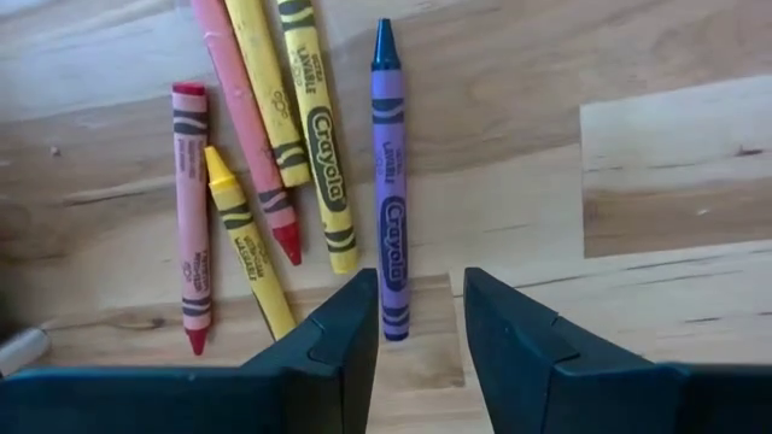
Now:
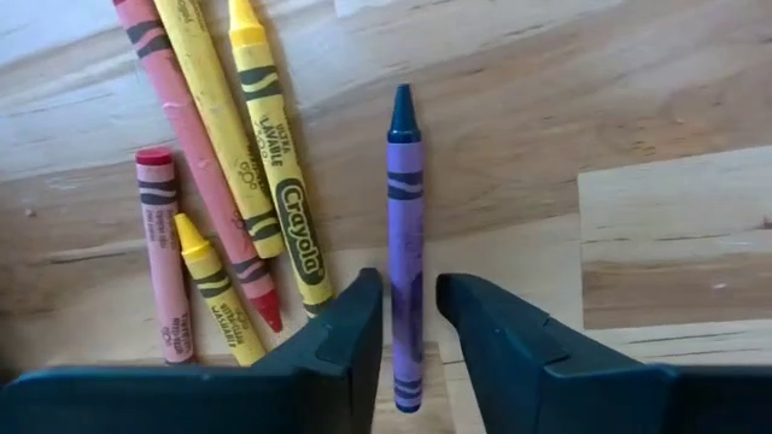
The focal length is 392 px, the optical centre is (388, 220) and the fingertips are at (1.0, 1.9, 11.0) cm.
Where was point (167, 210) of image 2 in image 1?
[198, 140]
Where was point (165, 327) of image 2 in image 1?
[187, 262]
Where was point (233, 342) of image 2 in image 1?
[253, 275]
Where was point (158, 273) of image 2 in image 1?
[184, 205]
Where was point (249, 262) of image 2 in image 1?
[274, 192]
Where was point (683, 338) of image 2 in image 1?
[674, 262]
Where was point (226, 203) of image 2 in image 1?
[257, 131]
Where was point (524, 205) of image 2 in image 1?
[531, 136]
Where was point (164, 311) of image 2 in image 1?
[187, 245]
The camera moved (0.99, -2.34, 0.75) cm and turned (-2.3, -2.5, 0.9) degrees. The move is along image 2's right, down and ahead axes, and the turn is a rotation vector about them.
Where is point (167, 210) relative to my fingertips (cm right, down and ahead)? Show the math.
Match in image 1: (198, 140)
Lens distortion: small
Corrected for the turn = (198, 140) rotated by (2.3, 2.5, -0.9) degrees = (216, 128)
Parallax in y = 128 - 210 = -82 px
Pixels from centre = 128 - 220 = -92 px
Depth = (focal length * move down - pixels from centre * move ahead) / parallax = (392 * (-2.34) - (-92) * 0.75) / (-82) = (-917.28 - (-69)) / (-82) = -848.28 / (-82) = 10.3 cm
Right of the camera = (x - centre x) * depth / focal length = (167 - 388) * 10.3 / 392 = -5.8 cm
Down from the camera = (y - centre y) * depth / focal length = (210 - 220) * 10.3 / 392 = -0.3 cm
From the fingertips = (right, down, depth) - fingertips = (-5.8, -0.3, 10.3) - (1.0, 1.9, 11.0) = (-6.8, -2.2, -0.7) cm
If I closed now, would that point be between the fingertips? no
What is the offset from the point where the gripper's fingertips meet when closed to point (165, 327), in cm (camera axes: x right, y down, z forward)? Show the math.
Match in image 1: (187, 262)
Lens distortion: small
Corrected for the turn = (187, 262) rotated by (2.3, 2.5, -0.9) degrees = (209, 248)
Parallax in y = 248 - 327 = -79 px
Pixels from centre = 248 - 220 = 28 px
Depth = (focal length * move down - pixels from centre * move ahead) / parallax = (392 * (-2.34) - 28 * 0.75) / (-79) = (-917.28 - 21) / (-79) = -938.28 / (-79) = 11.9 cm
Right of the camera = (x - centre x) * depth / focal length = (165 - 388) * 11.9 / 392 = -6.8 cm
Down from the camera = (y - centre y) * depth / focal length = (327 - 220) * 11.9 / 392 = 3.2 cm
From the fingertips = (right, down, depth) - fingertips = (-6.8, 3.2, 11.9) - (1.0, 1.9, 11.0) = (-7.8, 1.3, 0.9) cm
If I closed now, would that point be between the fingertips? no
